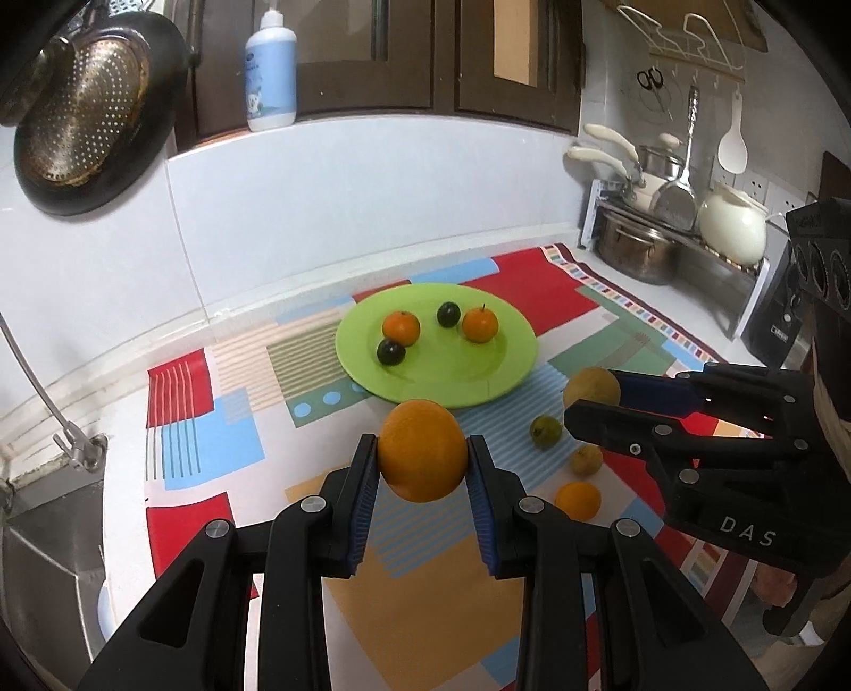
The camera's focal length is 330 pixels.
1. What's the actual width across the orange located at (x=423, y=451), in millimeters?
roughly 31 mm
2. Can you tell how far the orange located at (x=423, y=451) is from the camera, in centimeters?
roughly 10.2 cm
